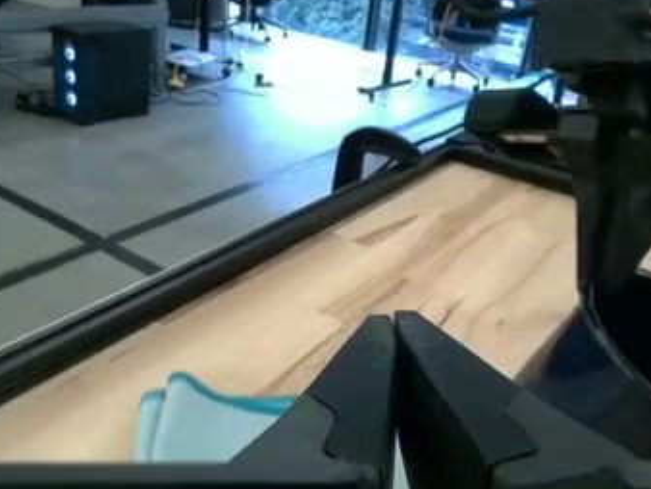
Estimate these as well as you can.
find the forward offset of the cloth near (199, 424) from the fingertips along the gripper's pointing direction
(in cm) 16.8 cm
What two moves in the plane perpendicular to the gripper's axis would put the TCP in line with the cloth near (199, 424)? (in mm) Left: 78 mm, down: 146 mm
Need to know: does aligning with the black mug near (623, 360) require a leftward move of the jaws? No
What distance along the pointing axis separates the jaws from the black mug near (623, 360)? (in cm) 13.0 cm
